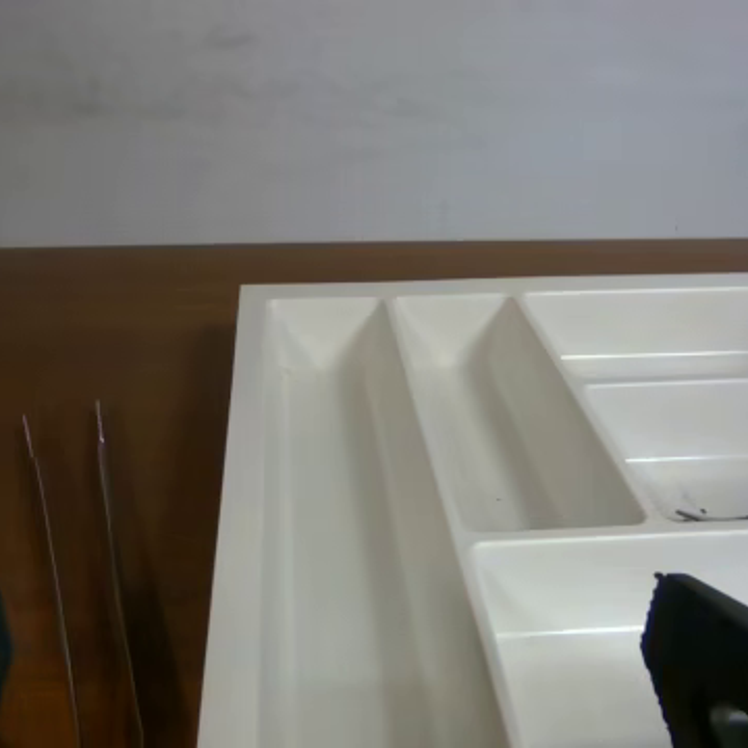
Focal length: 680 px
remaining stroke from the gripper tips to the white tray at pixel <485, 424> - 264 millimeters
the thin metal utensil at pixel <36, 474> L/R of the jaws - Left
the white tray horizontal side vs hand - Right
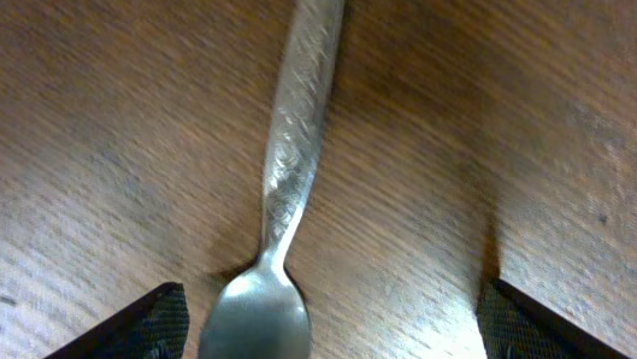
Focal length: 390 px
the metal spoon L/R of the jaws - Left
